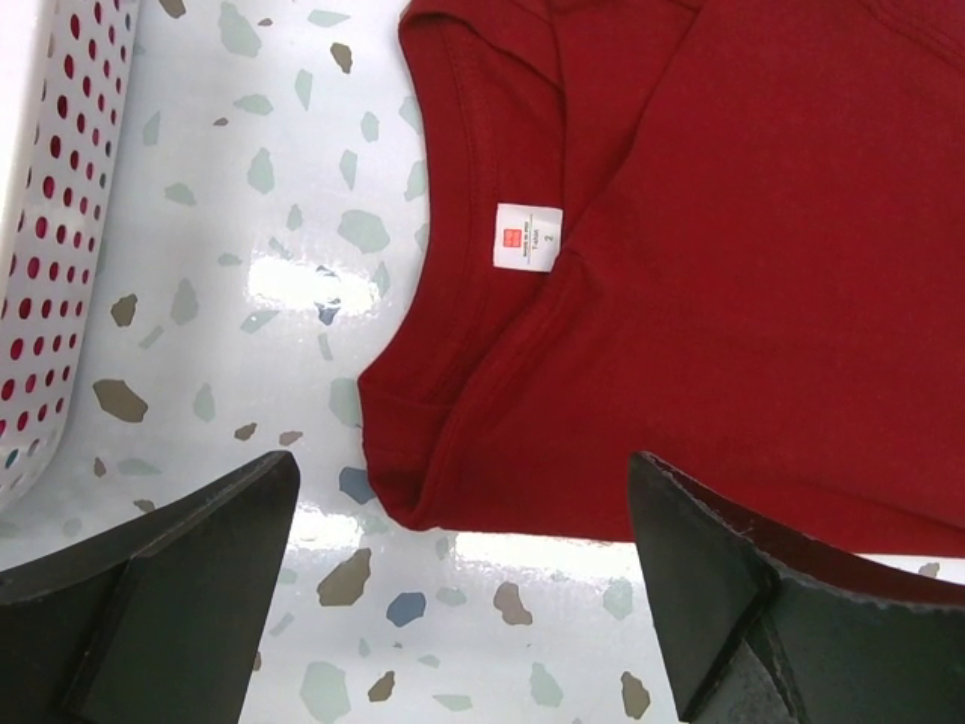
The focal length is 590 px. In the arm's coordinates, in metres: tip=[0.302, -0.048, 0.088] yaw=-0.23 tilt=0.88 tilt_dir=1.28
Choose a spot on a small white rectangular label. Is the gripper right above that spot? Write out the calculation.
Small white rectangular label: pixel (528, 230)
Spot straight below the gripper: (452, 438)
Offset right in the picture ≈ 0.030 m
Offset up in the picture ≈ 0.080 m
Picture right, in the arm's axes = (cos(yaw), sin(yaw)) = (cos(-0.23), sin(-0.23)) = (0.974, -0.228)
Picture up, in the arm's axes = (-sin(yaw), cos(yaw)) = (0.228, 0.974)
Move = offset right · picture right + offset up · picture up = 0.030 · (0.974, -0.228) + 0.080 · (0.228, 0.974) = (0.047, 0.071) m
Target = tip + move = (0.302, -0.048) + (0.047, 0.071) = (0.349, 0.023) m
Length of the move = √(0.047² + 0.071²) = 0.085 m
Lined up (within 0.02 m)? 0.085 ≥ 0.02, so no
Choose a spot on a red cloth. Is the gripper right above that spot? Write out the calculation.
Red cloth: pixel (745, 312)
Spot straight below the gripper: (452, 438)
Offset right in the picture ≈ 0.117 m
Offset up in the picture ≈ 0.049 m
Picture right, in the arm's axes = (cos(yaw), sin(yaw)) = (cos(-0.23), sin(-0.23)) = (0.974, -0.228)
Picture up, in the arm's axes = (-sin(yaw), cos(yaw)) = (0.228, 0.974)
Move = offset right · picture right + offset up · picture up = 0.117 · (0.974, -0.228) + 0.049 · (0.228, 0.974) = (0.125, 0.021) m
Target = tip + move = (0.302, -0.048) + (0.125, 0.021) = (0.427, -0.027) m
Length of the move = √(0.125² + 0.021²) = 0.127 m
Lined up (within 0.02 m)? 0.127 ≥ 0.02, so no
